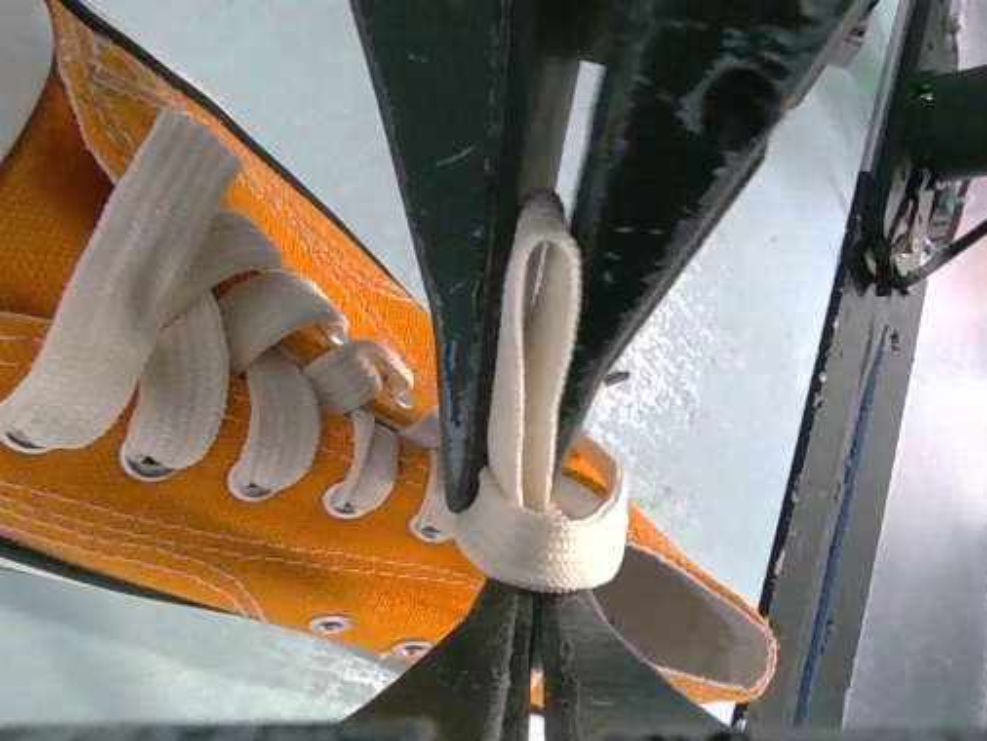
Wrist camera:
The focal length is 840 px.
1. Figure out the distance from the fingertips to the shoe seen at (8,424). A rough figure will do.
8 cm
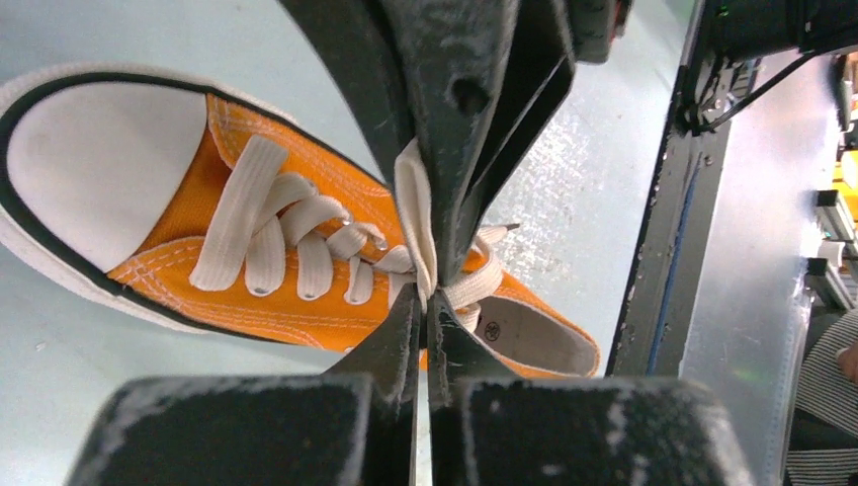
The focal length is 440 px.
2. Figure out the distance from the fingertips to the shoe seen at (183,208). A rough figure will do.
8 cm
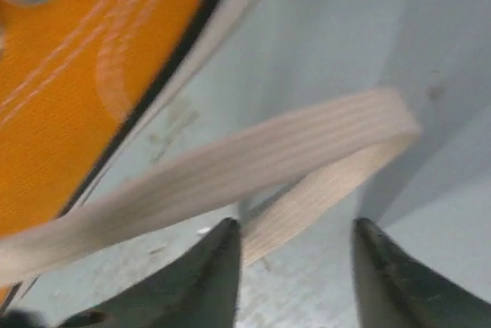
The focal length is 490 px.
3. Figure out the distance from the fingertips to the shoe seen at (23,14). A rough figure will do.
9 cm
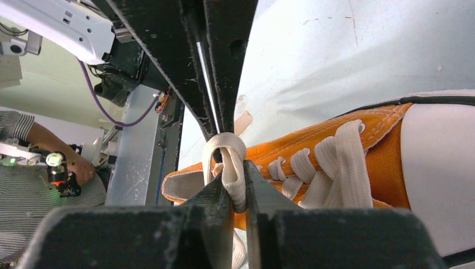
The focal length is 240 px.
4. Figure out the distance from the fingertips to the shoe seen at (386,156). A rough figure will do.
8 cm
